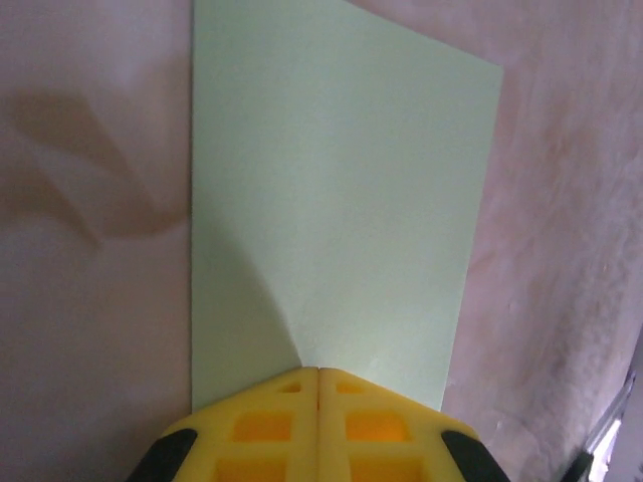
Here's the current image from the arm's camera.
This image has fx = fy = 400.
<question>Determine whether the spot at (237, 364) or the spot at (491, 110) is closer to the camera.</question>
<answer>the spot at (237, 364)</answer>
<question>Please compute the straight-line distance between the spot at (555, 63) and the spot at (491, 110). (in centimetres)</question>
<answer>4.7 centimeters</answer>
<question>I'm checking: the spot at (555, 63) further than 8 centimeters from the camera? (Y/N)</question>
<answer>Y</answer>
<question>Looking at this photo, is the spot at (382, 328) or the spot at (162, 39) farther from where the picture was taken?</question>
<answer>the spot at (382, 328)</answer>
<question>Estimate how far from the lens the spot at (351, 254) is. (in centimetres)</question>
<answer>9.3 centimeters</answer>
